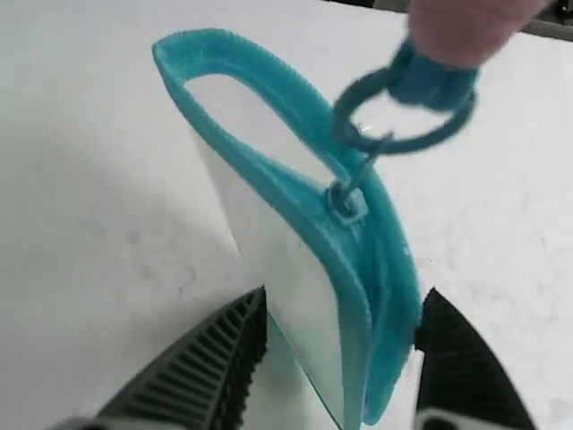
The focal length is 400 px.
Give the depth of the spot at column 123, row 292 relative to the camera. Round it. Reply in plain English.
In this image, the depth of the spot at column 123, row 292 is roughly 32 cm.
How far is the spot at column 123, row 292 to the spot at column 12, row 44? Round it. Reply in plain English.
In the real scene, the spot at column 123, row 292 and the spot at column 12, row 44 are separated by 30 cm, point to point.
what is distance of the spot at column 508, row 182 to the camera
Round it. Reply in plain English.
The spot at column 508, row 182 is at a depth of 43 cm.
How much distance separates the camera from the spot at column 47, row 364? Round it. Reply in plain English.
Measured from the camera, the spot at column 47, row 364 is 29 cm away.
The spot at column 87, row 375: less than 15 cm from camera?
No.
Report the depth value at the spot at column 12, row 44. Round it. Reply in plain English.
From where the picture was taken, the spot at column 12, row 44 is about 41 cm away.
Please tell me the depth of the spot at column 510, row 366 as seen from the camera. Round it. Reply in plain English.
The camera sees the spot at column 510, row 366 at a depth of 34 cm.
